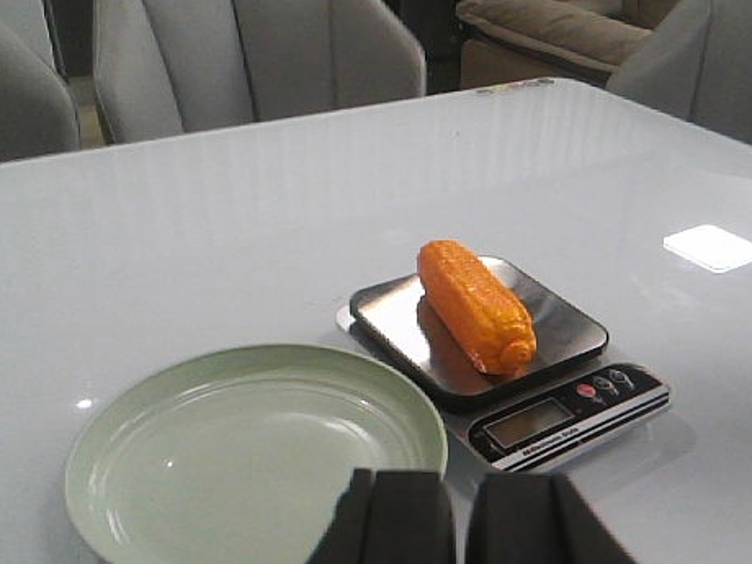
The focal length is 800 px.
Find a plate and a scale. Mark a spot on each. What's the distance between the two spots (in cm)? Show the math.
Plate: pixel (208, 479), depth ≈ 44.5 cm
Scale: pixel (528, 419), depth ≈ 47.8 cm
Gap in the image plane ≈ 18.3 cm
Depth gap = 47.8 - 44.5 = 3.3 cm
Distance = sqrt(gap in the image plane^2 + depth gap^2) = sqrt(18.3^2 + 3.3^2) = 18.6 cm
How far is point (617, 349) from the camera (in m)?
0.55
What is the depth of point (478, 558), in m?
0.10
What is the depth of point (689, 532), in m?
0.45
